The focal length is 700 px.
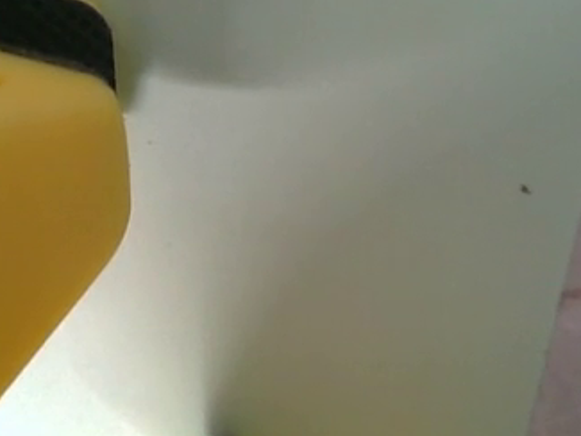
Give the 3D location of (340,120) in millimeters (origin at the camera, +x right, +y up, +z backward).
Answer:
(4, 9, -64)

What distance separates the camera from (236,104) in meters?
0.07

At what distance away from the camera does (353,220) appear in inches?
2.69

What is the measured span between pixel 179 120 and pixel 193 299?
0.02 m

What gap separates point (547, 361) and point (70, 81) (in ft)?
0.16

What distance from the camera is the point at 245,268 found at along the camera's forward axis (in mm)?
77

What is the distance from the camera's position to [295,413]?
0.08 meters

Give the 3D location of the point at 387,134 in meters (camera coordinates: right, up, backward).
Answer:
(0.008, 0.007, -0.063)

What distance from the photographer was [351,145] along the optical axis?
0.07 m

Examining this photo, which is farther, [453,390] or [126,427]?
[126,427]

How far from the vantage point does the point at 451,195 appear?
2.47 inches

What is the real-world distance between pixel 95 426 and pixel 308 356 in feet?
0.15

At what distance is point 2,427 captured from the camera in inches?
4.73

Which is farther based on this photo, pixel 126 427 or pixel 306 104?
pixel 126 427

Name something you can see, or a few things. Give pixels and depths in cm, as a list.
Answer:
- paper [395, 142]: 6.3 cm

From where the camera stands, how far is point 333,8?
0.197ft
